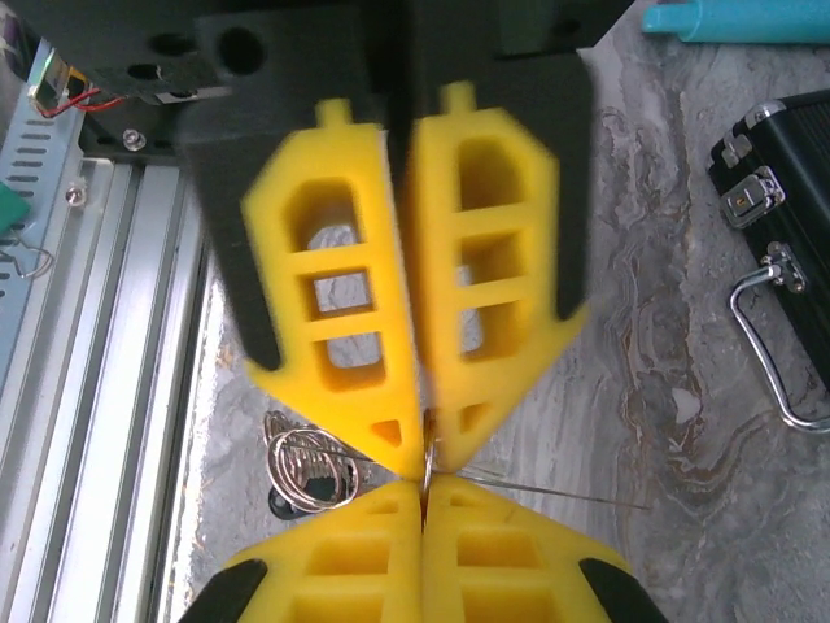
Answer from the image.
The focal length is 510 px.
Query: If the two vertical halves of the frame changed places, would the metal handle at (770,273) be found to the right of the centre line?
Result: no
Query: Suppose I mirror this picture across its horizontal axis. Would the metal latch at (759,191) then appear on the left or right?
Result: right
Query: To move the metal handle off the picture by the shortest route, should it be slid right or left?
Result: right
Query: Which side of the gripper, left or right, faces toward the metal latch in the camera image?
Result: right
